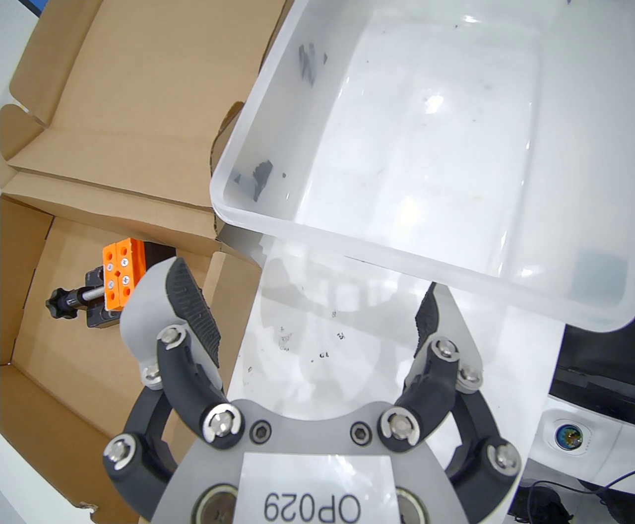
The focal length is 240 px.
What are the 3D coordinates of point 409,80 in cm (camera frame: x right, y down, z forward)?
(9.6, -17.3, 21.5)

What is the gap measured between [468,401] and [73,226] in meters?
0.409

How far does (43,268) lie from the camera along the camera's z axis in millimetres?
279

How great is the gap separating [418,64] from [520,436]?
1.054 feet

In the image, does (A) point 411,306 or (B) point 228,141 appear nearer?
(B) point 228,141

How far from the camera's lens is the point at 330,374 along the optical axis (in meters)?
0.190

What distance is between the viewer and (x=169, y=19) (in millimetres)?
227

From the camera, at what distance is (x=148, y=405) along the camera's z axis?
0.075 meters

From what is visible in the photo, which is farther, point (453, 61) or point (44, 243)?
point (44, 243)

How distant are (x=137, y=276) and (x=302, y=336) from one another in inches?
5.73

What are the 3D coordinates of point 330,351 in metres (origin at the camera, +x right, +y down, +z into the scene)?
(0.020, 0.069, 0.193)

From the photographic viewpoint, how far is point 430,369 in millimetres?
74

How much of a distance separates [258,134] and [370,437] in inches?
6.20

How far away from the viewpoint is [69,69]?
260mm

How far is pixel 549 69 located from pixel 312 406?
0.364 m

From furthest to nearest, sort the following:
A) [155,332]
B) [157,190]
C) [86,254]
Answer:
[86,254] → [157,190] → [155,332]

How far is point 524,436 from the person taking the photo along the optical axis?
0.502 feet

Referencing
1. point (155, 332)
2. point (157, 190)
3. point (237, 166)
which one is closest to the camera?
point (155, 332)

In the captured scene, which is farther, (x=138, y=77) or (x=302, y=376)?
(x=138, y=77)

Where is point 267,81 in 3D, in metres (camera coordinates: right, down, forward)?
(-0.023, -0.110, 0.138)

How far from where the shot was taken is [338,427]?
0.061 meters

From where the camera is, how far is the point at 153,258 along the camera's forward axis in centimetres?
21.3

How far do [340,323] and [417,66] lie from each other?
250 millimetres
